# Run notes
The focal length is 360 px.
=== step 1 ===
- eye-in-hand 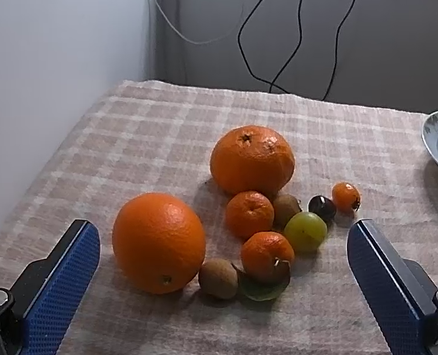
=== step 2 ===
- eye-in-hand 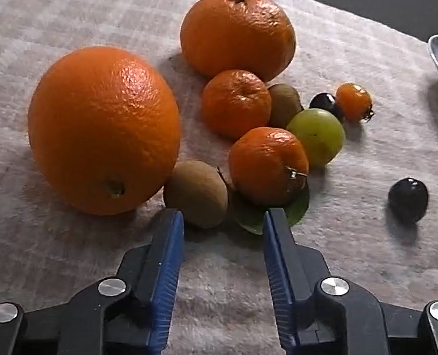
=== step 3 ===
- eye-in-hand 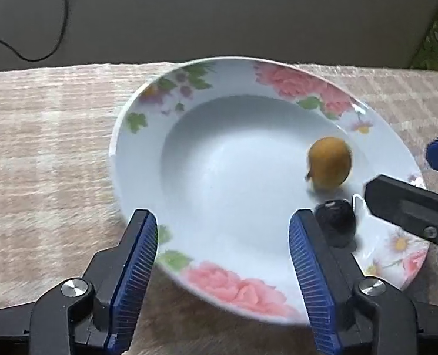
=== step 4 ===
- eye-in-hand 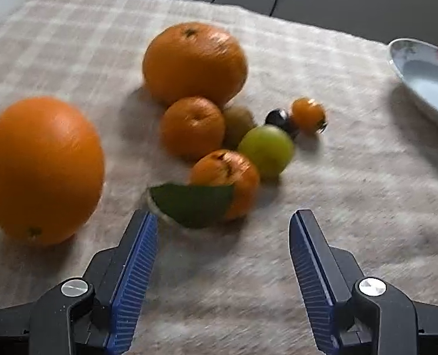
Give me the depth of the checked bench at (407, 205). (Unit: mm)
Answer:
225mm, roughly.
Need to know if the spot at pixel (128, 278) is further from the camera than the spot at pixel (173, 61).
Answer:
no
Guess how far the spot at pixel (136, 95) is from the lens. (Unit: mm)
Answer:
Its depth is about 253mm.
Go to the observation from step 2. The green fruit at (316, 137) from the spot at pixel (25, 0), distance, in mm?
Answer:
Best guess: 242mm.
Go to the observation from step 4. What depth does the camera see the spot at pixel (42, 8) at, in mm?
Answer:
Close to 317mm.
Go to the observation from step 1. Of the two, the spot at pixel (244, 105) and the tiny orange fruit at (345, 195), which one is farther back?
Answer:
The spot at pixel (244, 105) is further.
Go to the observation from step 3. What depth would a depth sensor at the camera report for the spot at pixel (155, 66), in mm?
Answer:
Approximately 264mm.
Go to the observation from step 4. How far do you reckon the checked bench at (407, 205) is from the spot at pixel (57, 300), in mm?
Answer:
224mm or so.
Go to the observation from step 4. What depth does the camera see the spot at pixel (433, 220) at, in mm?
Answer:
It's about 219mm away.
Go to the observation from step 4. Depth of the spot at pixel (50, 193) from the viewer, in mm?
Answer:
That's 136mm.
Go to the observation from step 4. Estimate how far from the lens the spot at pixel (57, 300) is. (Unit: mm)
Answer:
76mm, roughly.
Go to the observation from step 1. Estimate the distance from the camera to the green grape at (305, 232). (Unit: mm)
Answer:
It's about 265mm away.
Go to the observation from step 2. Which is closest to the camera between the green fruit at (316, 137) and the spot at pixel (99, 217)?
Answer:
Should be the spot at pixel (99, 217).
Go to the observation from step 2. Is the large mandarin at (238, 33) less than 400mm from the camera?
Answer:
yes
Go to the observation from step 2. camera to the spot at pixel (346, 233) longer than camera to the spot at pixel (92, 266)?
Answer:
yes
